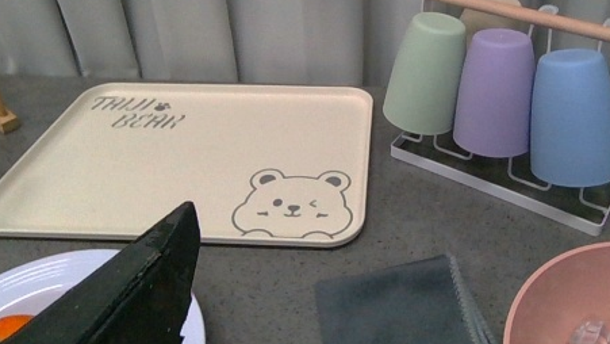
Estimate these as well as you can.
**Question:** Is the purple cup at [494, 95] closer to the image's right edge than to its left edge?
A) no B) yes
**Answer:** B

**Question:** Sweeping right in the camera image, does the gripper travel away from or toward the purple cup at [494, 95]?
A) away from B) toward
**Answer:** B

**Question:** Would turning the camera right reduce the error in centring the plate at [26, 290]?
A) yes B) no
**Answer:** B

